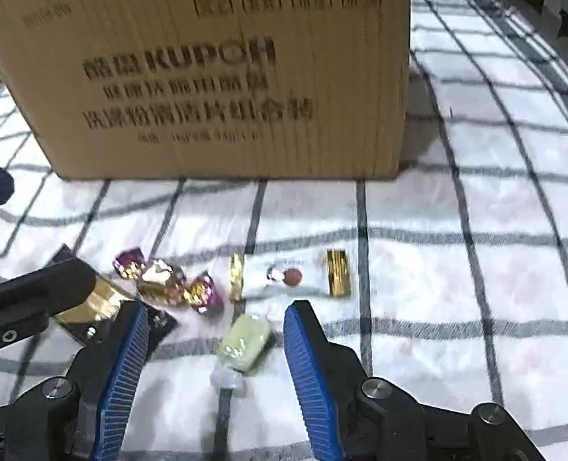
The distance between the lens and point 471,168 is 237 millimetres.
As the crow flies, point 355,178 to point 178,39 is 126 millimetres.
In camera coordinates, point 484,385 has a depth of 157 millimetres.
The camera sees point 290,266 at a depth of 195 millimetres.
Seen from the camera, of point 355,178 and point 358,348 the further one is point 355,178.
Ranking point 178,39 and point 265,143 by depth, the farther comes out as point 265,143.
Straight-line distance, point 265,143 to point 358,348: 118 millimetres.
